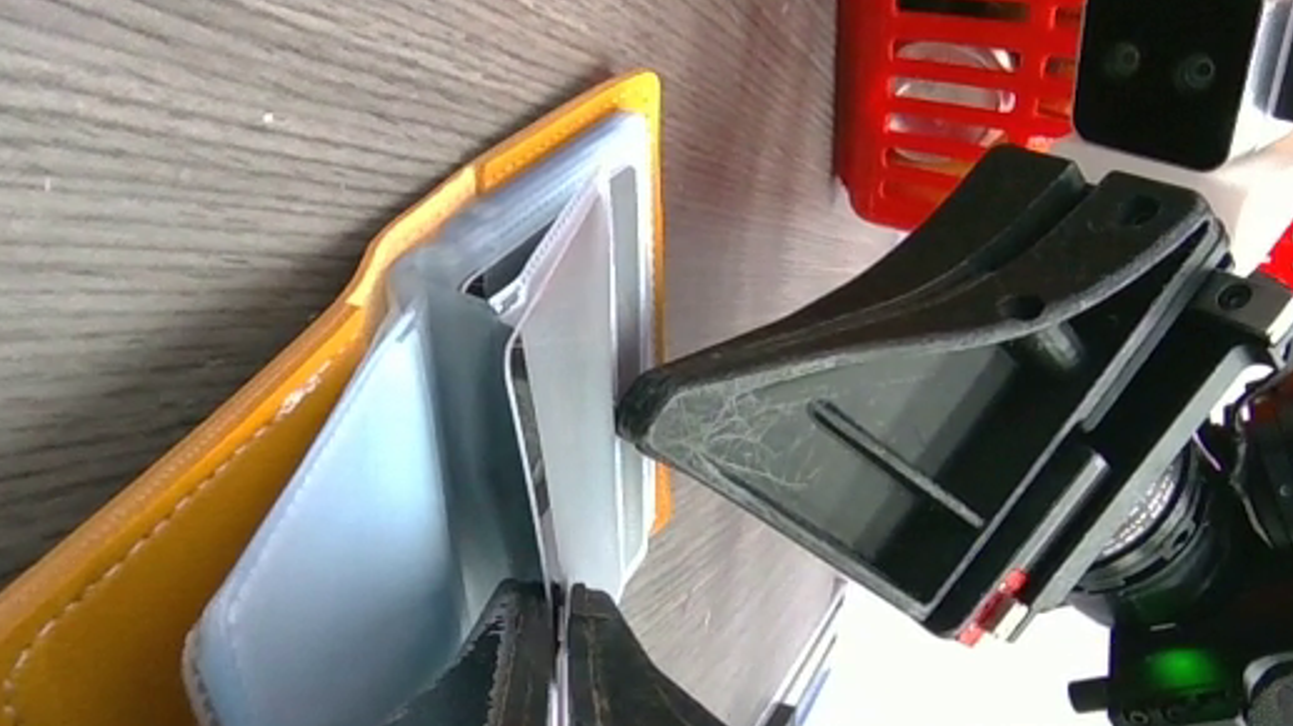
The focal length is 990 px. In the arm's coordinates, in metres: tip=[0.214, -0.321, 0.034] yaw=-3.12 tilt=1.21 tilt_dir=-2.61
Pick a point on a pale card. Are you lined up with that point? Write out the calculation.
Pale card: at (588, 361)
Going straight down, the gripper lands at: (432, 582)
Error right in the picture ≈ 0.025 m
Error up in the picture ≈ 0.031 m
Picture right, in the arm's axes = (cos(yaw), sin(yaw)) = (cos(-3.12), sin(-3.12)) = (-1.000, -0.022)
Picture up, in the arm's axes = (-sin(yaw), cos(yaw)) = (0.022, -1.000)
Move = error right × picture right + error up × picture up = 0.025 × (-1.000, -0.022) + 0.031 × (0.022, -1.000) = (-0.024, -0.032) m
New position = tip + move = (0.214, -0.321) + (-0.024, -0.032) = (0.190, -0.353) m
Length of the move = √((-0.024)² + (-0.032)²) = 0.040 m
Lined up (within 0.02 m)? 0.040 ≥ 0.02, so no
